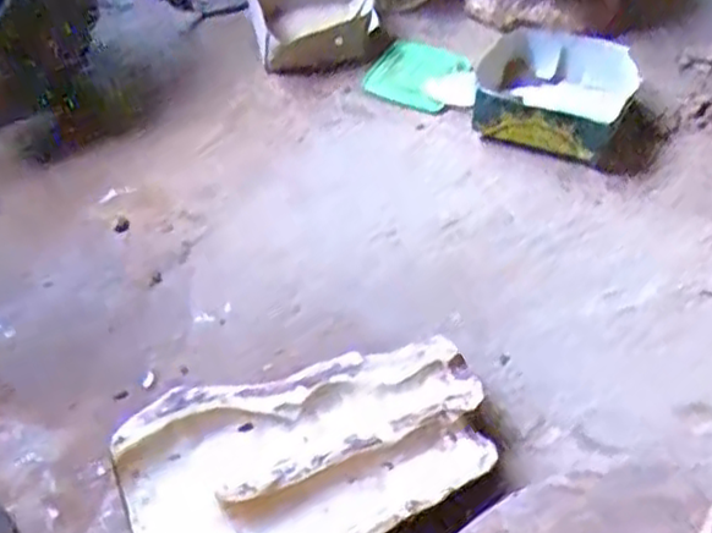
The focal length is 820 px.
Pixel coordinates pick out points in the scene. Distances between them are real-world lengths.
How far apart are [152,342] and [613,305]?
1.838 ft

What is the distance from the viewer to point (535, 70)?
117.1 centimetres

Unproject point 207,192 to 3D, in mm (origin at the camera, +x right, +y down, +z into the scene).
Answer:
(-193, -96, 1074)

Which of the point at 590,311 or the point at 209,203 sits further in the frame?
the point at 209,203

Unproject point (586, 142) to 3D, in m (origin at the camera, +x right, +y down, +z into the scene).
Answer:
(0.294, -0.158, 1.044)

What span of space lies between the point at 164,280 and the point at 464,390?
40.7 centimetres

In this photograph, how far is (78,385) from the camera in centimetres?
101.7

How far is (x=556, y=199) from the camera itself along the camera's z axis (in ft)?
3.394

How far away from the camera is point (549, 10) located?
1182mm

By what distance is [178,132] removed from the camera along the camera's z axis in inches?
44.19

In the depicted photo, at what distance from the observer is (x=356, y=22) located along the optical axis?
1.237 meters

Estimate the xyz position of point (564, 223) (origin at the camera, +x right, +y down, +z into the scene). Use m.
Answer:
(0.259, -0.054, 1.020)

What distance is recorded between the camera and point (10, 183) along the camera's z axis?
111.7cm

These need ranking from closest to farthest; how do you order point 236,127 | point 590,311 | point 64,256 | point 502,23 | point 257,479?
point 257,479
point 590,311
point 64,256
point 236,127
point 502,23

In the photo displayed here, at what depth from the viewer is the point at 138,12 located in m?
1.388

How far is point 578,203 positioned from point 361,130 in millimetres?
328

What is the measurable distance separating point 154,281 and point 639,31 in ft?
2.573

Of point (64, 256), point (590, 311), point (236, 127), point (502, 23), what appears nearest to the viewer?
point (590, 311)

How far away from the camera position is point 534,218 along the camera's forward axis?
1023 millimetres

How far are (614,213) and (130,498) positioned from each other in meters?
0.654

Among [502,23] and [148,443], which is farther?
[502,23]

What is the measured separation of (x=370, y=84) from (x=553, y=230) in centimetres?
37.8

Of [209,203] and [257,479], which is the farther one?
[209,203]
